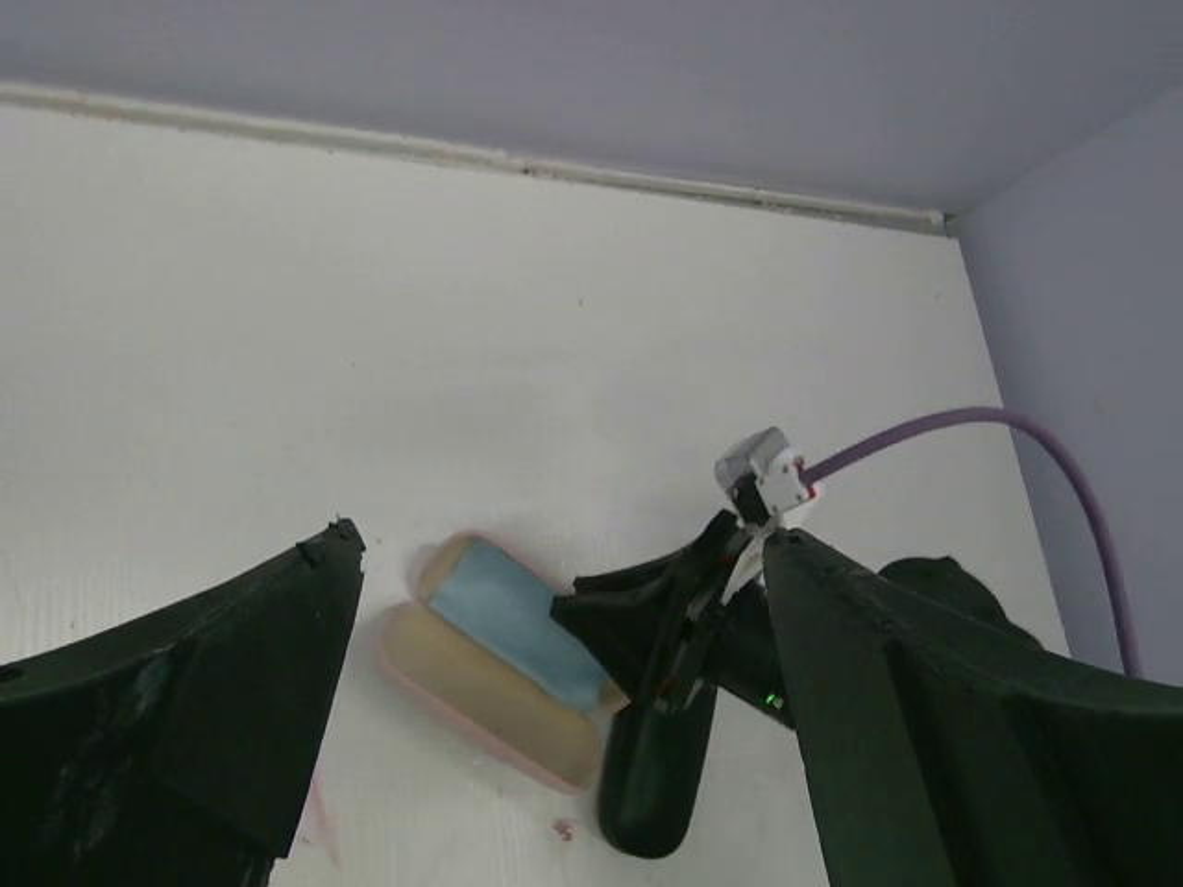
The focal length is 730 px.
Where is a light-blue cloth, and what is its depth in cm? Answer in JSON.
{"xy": [490, 595], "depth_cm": 45.0}
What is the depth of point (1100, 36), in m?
0.557
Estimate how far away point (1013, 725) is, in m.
0.063
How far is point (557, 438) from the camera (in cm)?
52.0
